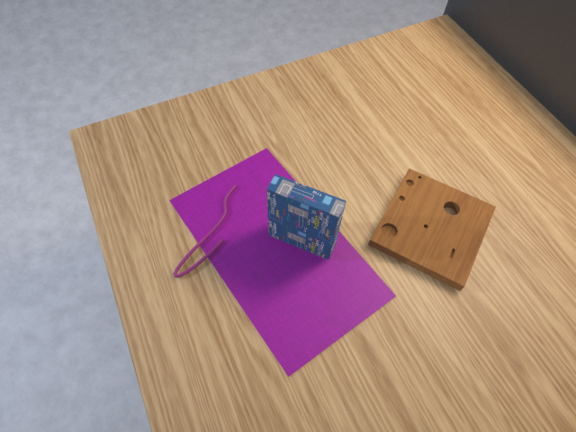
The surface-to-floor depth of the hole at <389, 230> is 10 millimeters.
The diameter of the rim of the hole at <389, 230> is 30 millimeters.
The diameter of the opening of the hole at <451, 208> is 30 millimeters.
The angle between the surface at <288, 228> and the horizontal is 90 degrees.
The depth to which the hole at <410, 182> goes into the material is 7 millimeters.
